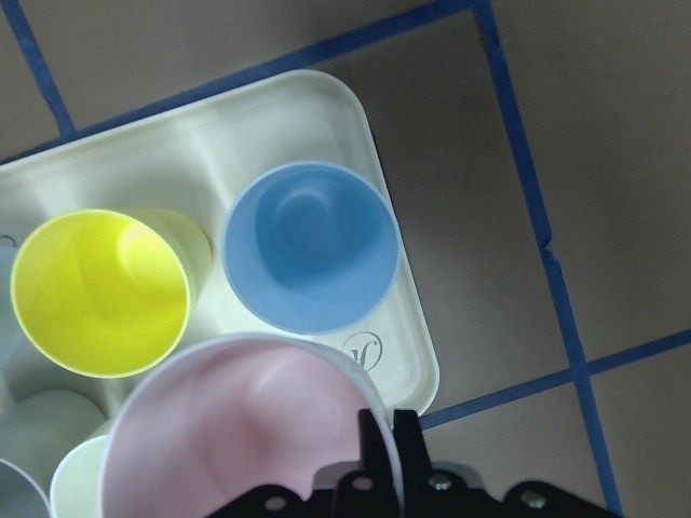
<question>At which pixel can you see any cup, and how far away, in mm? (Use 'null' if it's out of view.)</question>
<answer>x=239, y=432, 196mm</answer>
